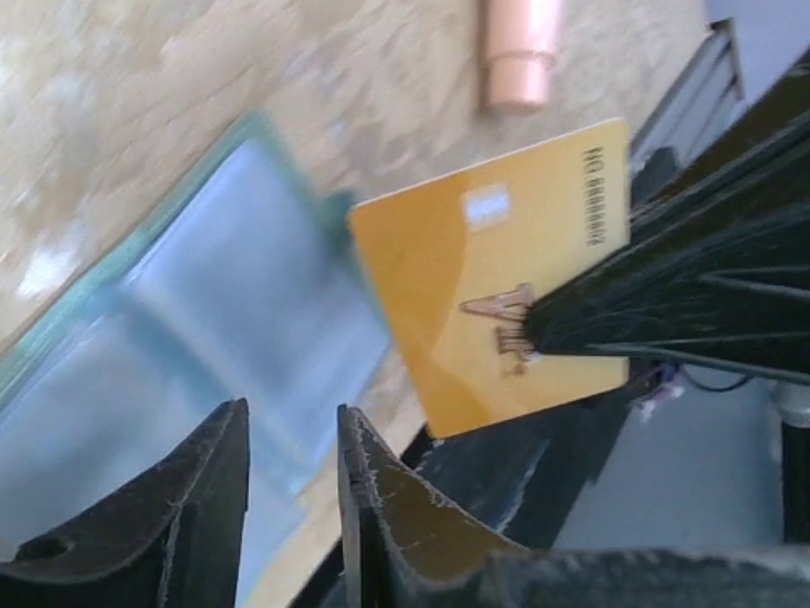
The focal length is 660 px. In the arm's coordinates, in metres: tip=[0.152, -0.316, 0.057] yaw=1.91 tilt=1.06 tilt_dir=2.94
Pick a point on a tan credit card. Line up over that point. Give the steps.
Tan credit card: at (459, 247)
Where the gripper would land: (186, 399)
Gap right in the picture ~ 0.018 m
Gap up in the picture ~ 0.037 m
Picture right, in the arm's axes = (cos(yaw), sin(yaw)) = (cos(1.91), sin(1.91)) = (-0.333, 0.943)
Picture up, in the arm's axes = (-sin(yaw), cos(yaw)) = (-0.943, -0.333)
Move = gap right * picture right + gap up * picture up = 0.018 * (-0.333, 0.943) + 0.037 * (-0.943, -0.333) = (-0.041, 0.005) m
New position = tip + move = (0.152, -0.316) + (-0.041, 0.005) = (0.111, -0.311) m
Distance to move = sqrt((-0.041)**2 + 0.005**2) = 0.041 m
Lined up already (within 0.02 m)? 0.041 >= 0.02, so no
